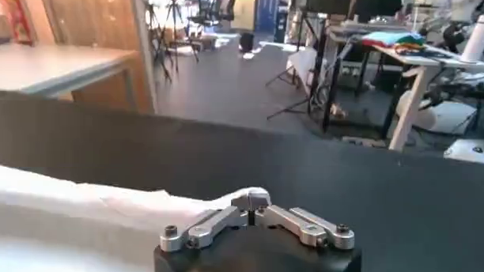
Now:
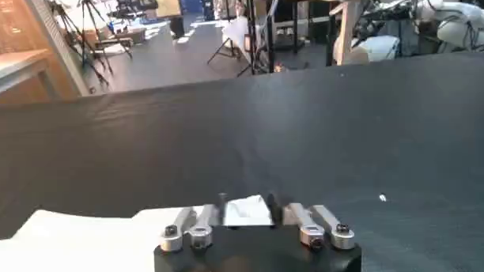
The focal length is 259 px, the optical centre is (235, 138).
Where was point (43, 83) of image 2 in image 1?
[125, 79]
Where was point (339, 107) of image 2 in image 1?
[386, 207]
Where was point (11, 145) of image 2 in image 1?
[101, 153]
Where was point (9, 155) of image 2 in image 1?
[99, 163]
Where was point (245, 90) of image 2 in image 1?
[301, 157]
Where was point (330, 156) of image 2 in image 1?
[364, 259]
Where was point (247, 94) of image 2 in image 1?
[301, 163]
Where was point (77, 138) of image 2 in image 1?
[151, 163]
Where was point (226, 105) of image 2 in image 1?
[281, 169]
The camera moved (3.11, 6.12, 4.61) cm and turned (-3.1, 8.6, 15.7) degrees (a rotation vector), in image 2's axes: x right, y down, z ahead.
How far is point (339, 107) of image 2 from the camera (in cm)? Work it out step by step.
In image 1: (386, 207)
Lens distortion: small
With the camera's turn undone = (386, 207) rotated by (3.1, -8.6, -15.7) degrees = (347, 153)
Parallax in y = 153 - 107 = 46 px
Pixels from centre = 153 - 138 = 15 px
Depth = (focal length * move down - pixels from centre * move ahead) / parallax = (259 * 6.12 - 15 * 4.61) / 46 = (1585.08 - 69.15) / 46 = 1515.93 / 46 = 33.0 cm
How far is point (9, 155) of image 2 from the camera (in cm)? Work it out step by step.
In image 1: (99, 163)
Lens distortion: small
With the camera's turn undone = (99, 163) rotated by (3.1, -8.6, -15.7) degrees = (58, 195)
Parallax in x = 58 - 9 = 49 px
Pixels from centre = 58 - 235 = -177 px
Depth = (focal length * move right - pixels from centre * move ahead) / parallax = (259 * 3.11 - (-177) * 4.61) / 49 = (805.49 - (-815.97)) / 49 = 1621.46 / 49 = 33.1 cm
